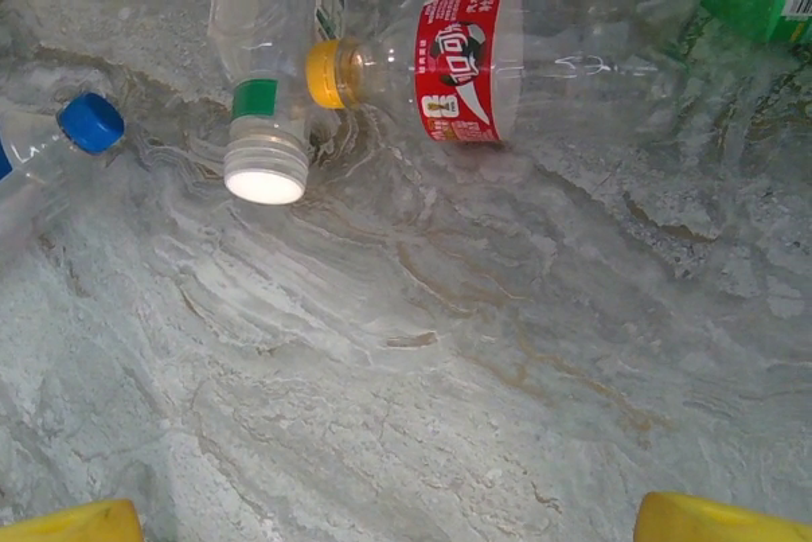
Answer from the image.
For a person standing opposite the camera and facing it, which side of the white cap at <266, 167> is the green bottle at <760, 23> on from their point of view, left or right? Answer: left
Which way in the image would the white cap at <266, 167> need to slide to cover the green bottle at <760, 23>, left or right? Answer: right
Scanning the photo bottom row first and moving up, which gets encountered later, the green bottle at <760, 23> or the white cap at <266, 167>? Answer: the green bottle
